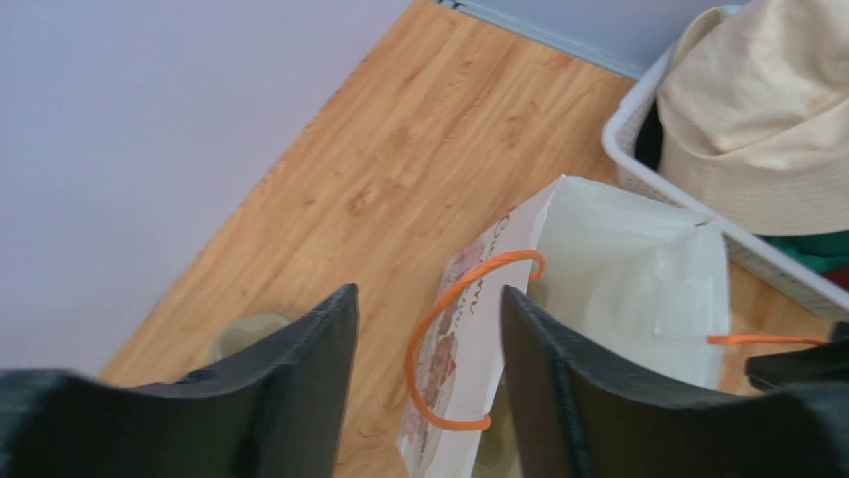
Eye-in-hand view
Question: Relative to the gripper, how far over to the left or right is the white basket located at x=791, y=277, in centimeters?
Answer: Right by 35.6 centimeters

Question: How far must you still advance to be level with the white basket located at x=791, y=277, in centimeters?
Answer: 16.6 centimeters

